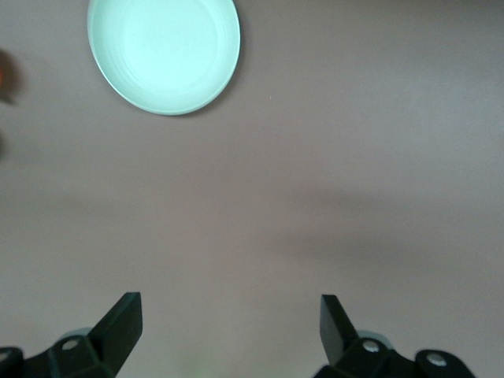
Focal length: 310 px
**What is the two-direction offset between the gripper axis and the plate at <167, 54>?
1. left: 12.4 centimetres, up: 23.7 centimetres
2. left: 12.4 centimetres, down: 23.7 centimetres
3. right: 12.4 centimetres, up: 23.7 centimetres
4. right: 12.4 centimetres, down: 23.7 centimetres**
1

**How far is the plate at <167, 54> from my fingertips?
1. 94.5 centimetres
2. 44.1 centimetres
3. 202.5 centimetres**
2

